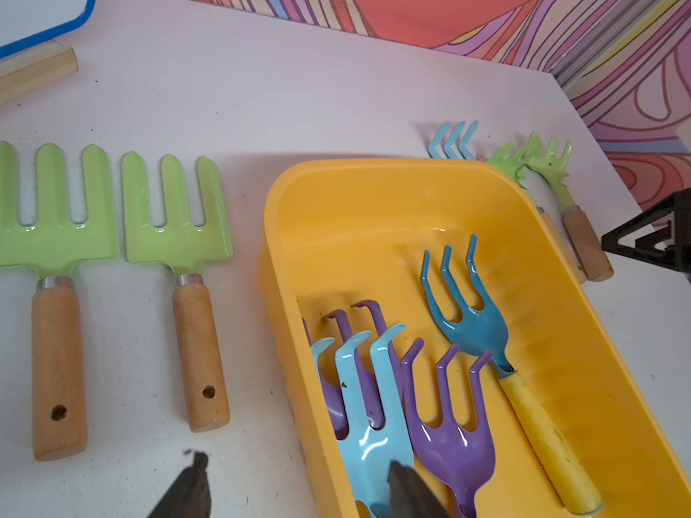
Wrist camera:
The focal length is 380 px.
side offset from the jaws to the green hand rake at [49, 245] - Left: 14.5 centimeters
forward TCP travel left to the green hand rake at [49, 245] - 14.4 centimeters
